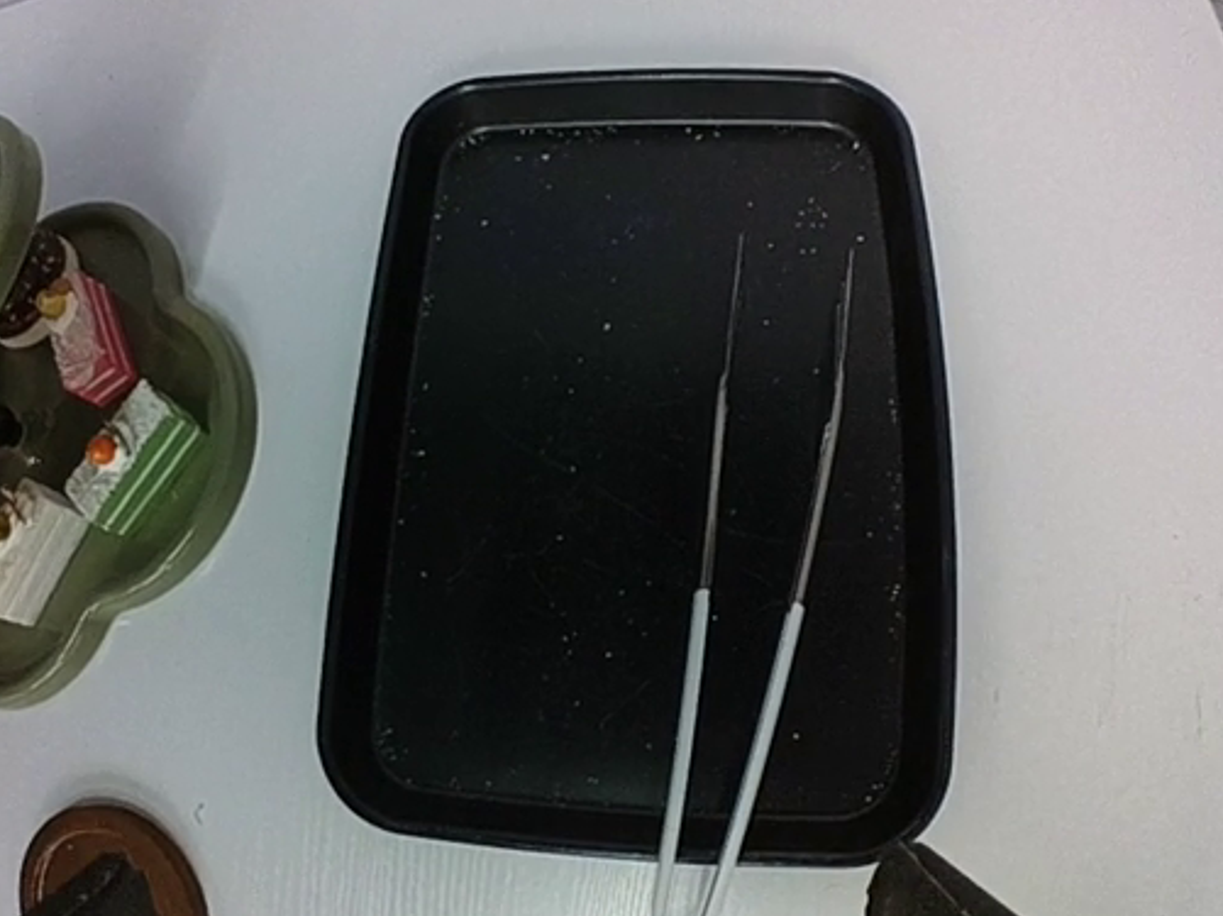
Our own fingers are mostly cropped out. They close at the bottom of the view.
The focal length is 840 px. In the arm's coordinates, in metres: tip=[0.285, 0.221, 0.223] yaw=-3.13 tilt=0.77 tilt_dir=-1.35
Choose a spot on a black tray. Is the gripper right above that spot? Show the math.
Black tray: pixel (526, 484)
Spot straight below the gripper: (632, 781)
Offset right in the image ~ -0.039 m
Offset up in the image ~ 0.121 m
Image right, in the arm's axes = (cos(yaw), sin(yaw)) = (cos(-3.13), sin(-3.13)) = (-1.000, -0.012)
Image up, in the arm's axes = (-sin(yaw), cos(yaw)) = (0.012, -1.000)
Move = offset right * image right + offset up * image up = -0.039 * (-1.000, -0.012) + 0.121 * (0.012, -1.000) = (0.040, -0.121) m
Target = tip + move = (0.285, 0.221) + (0.040, -0.121) = (0.325, 0.100) m
Length of the move = sqrt(0.040**2 + (-0.121)**2) = 0.127 m
Lined up (within 0.02 m)? 0.127 >= 0.02, so no
